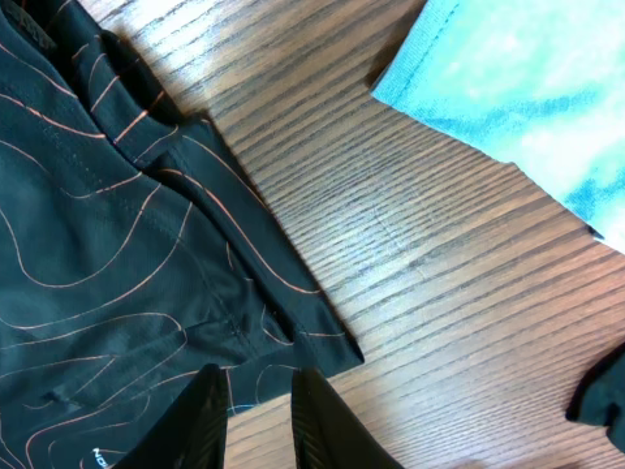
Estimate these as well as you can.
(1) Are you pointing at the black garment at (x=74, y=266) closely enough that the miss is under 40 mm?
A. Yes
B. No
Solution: B
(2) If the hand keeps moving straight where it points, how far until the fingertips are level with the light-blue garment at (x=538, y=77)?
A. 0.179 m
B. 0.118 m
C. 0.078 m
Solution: C
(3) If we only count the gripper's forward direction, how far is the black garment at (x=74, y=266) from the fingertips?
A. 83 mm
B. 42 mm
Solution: A
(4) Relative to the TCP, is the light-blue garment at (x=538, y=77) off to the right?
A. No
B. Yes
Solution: B
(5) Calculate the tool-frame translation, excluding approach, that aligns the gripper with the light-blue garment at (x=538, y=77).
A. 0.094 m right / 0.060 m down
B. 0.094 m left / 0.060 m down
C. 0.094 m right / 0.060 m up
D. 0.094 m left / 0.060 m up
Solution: C
